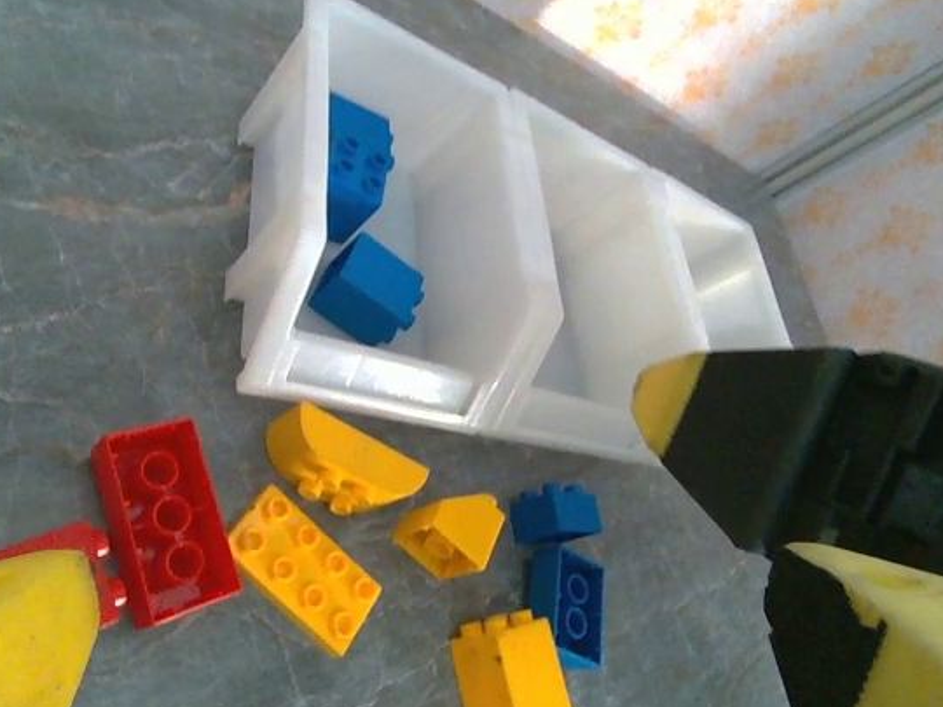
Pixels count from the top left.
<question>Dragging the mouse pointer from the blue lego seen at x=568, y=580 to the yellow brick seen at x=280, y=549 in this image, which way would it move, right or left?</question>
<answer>left</answer>
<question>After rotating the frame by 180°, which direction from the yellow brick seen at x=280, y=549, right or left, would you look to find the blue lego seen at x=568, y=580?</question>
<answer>left</answer>
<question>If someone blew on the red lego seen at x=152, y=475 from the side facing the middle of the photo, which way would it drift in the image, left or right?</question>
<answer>left</answer>
